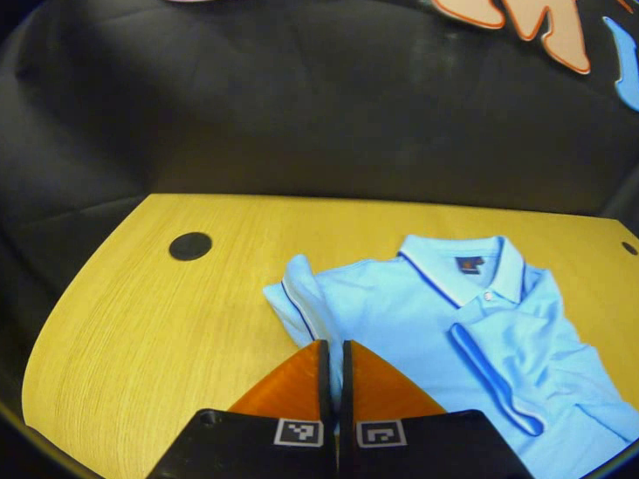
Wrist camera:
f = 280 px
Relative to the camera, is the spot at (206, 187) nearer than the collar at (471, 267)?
no
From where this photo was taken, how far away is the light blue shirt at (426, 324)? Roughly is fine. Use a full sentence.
From the viewpoint of this photo, the light blue shirt at (426, 324) is 9 inches away.
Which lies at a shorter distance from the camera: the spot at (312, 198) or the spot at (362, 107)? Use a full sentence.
From the camera's viewpoint, the closer of the spot at (312, 198) and the spot at (362, 107) is the spot at (362, 107).
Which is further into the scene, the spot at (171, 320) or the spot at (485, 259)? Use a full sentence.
In this photo, of the spot at (171, 320) and the spot at (485, 259), the more distant one is the spot at (485, 259).
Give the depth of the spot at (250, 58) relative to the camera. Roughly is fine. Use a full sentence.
Relative to the camera, the spot at (250, 58) sits at a depth of 10 inches.
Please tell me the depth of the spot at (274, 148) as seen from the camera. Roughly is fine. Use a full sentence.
The spot at (274, 148) has a depth from the camera of 14 inches.
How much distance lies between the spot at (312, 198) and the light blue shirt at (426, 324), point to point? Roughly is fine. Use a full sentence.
The spot at (312, 198) and the light blue shirt at (426, 324) sit about 10 inches from each other.
